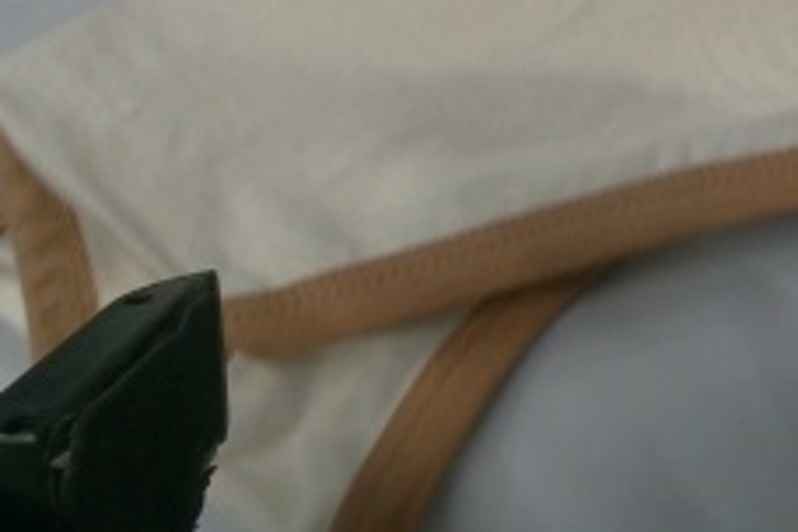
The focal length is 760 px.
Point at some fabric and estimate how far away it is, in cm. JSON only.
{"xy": [568, 57], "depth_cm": 16.0}
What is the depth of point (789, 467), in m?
0.12
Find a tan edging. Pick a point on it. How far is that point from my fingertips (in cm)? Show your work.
Where the fingertips would meet: at (521, 316), depth ≈ 11.2 cm
Tan edging: at (397, 481), depth ≈ 12.5 cm
Forward = object depth - fingertip depth = 12.5 - 11.2 = 1.3 cm
Right of the fingertips ≈ -1.9 cm
Down from the fingertips ≈ 2.8 cm
Distance = √(forward² + right² + down²) = √(1.3² + (-1.9)² + 2.8²) = 3.6 cm
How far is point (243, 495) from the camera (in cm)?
12.7
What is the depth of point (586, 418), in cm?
13.1
